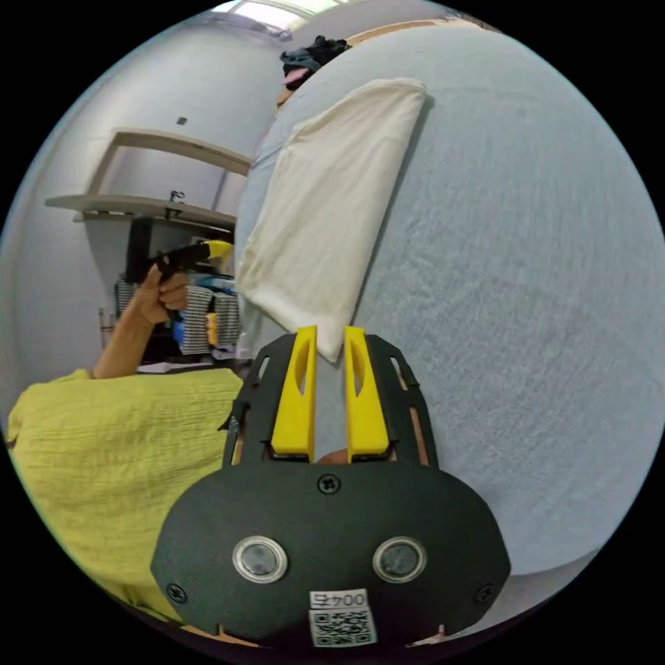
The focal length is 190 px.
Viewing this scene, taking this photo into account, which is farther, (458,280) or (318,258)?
(318,258)

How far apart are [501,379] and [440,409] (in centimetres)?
8.3

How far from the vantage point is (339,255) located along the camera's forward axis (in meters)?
0.287

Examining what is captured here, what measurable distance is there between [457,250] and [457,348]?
11.8 centimetres

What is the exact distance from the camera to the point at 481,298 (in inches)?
7.05

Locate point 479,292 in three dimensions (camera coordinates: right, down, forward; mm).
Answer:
(163, -52, 180)

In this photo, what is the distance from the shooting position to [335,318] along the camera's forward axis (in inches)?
11.73

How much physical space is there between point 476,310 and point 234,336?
1.947 meters

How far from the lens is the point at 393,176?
221 mm

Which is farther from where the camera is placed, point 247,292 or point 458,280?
point 247,292

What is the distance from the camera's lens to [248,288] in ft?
1.553

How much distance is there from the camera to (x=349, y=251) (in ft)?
0.898

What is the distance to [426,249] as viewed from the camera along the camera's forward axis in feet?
0.713

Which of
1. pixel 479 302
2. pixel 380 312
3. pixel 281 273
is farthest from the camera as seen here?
pixel 281 273

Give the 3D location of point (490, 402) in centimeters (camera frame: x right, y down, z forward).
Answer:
(17.6, 7.3, 17.1)

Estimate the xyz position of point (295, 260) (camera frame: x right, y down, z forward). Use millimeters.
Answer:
(-79, -154, 356)

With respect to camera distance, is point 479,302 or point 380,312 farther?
point 380,312

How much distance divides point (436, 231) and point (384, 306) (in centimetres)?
12.3

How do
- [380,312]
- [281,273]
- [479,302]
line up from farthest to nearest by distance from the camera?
1. [281,273]
2. [380,312]
3. [479,302]

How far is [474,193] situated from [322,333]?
0.302 metres

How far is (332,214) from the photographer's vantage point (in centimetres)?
29.2

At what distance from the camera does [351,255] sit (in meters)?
0.271

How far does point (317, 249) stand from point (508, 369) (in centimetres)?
33.1
